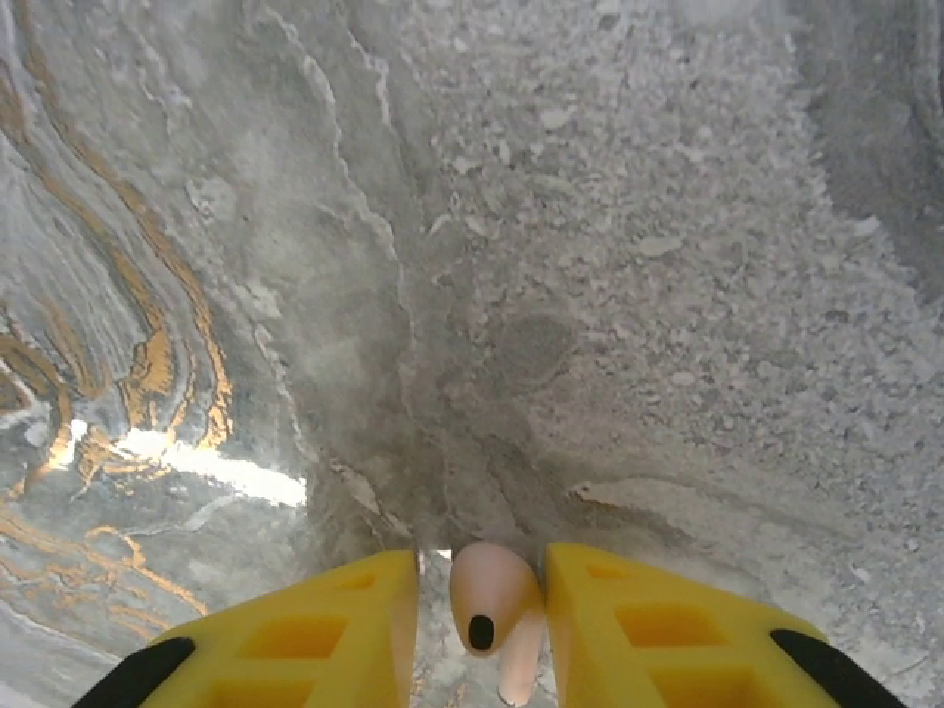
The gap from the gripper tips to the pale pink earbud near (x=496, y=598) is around 8 mm.
